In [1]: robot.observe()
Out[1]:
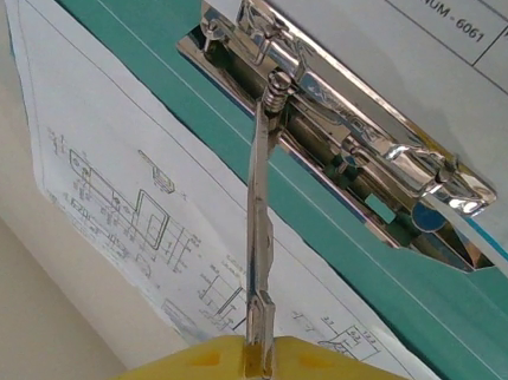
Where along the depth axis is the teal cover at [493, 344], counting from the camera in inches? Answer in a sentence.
The image puts the teal cover at [493, 344] at a depth of 5.0 inches.
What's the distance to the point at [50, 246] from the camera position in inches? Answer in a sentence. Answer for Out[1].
Measured from the camera, the point at [50, 246] is 19.2 inches away.
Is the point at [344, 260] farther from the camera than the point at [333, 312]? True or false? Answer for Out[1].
false
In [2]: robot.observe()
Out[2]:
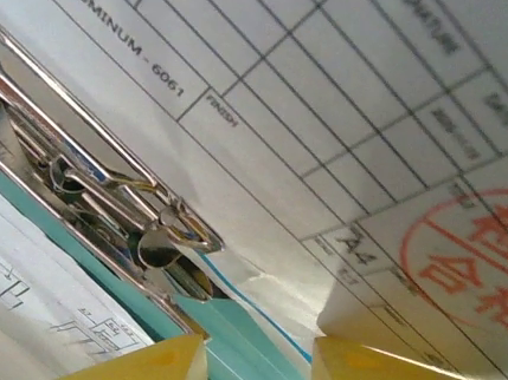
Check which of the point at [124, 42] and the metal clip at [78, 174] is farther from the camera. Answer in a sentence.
Looking at the point at [124, 42] and the metal clip at [78, 174], the one further back is the metal clip at [78, 174].
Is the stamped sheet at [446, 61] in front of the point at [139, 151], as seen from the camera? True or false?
true
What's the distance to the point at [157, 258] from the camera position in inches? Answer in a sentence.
The camera is separated from the point at [157, 258] by 4.2 inches.
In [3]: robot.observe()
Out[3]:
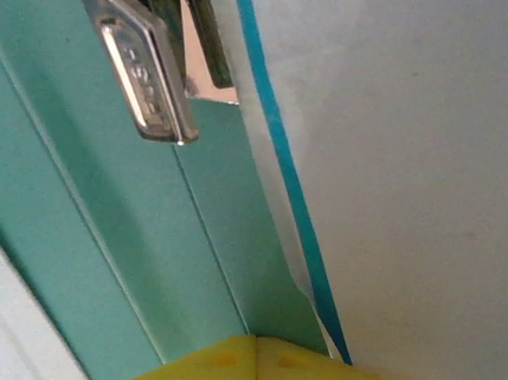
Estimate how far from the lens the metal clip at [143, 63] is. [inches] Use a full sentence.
The distance between the camera and the metal clip at [143, 63] comes out to 2.0 inches.
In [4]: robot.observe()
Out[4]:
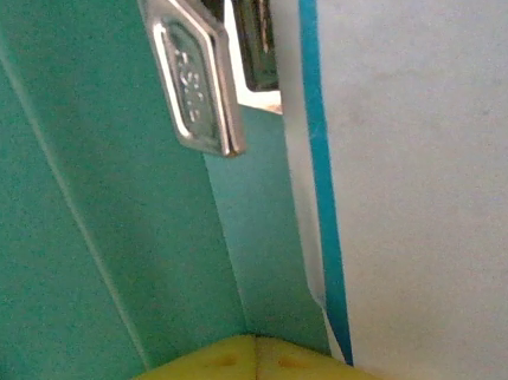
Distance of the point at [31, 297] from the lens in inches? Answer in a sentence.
Looking through the camera, the point at [31, 297] is about 3.0 inches away.
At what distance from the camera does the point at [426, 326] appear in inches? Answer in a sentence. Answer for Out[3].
Relative to the camera, the point at [426, 326] sits at a depth of 2.5 inches.
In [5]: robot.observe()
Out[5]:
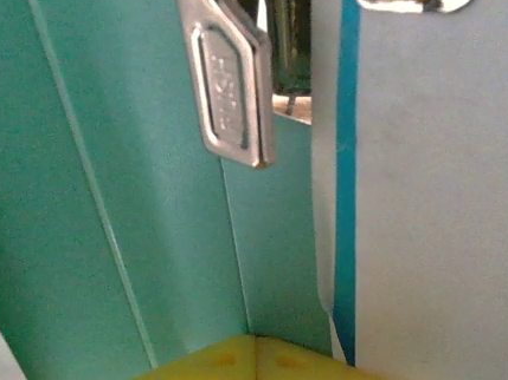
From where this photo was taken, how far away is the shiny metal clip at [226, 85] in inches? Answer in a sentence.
From the lens, the shiny metal clip at [226, 85] is about 2.1 inches away.
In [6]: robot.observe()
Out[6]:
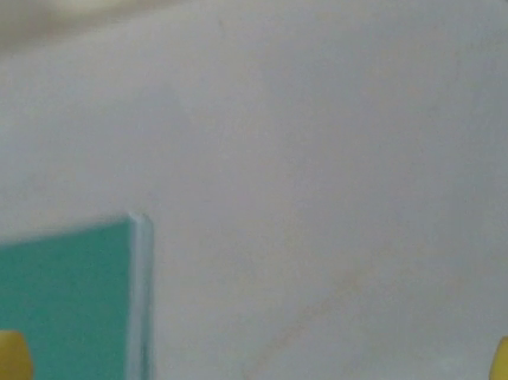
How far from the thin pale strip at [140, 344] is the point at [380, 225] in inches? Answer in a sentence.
distance from the point at [380, 225] to the thin pale strip at [140, 344] is roughly 6.4 inches
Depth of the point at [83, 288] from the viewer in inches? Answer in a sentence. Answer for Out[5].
Relative to the camera, the point at [83, 288] sits at a depth of 3.7 inches.
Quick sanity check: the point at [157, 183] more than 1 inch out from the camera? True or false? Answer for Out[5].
true
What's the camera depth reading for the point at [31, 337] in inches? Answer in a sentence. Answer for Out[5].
Measured from the camera, the point at [31, 337] is 3.9 inches away.
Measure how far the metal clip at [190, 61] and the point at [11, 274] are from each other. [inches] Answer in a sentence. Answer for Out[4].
The estimated distance from the point at [11, 274] to the metal clip at [190, 61] is 1.9 inches.
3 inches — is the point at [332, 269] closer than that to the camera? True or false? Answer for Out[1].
false
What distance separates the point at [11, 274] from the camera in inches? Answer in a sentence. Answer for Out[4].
The camera sees the point at [11, 274] at a depth of 2.9 inches.
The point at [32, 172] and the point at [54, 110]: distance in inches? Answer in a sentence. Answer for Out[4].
The estimated distance from the point at [54, 110] to the point at [32, 172] is 0.4 inches.
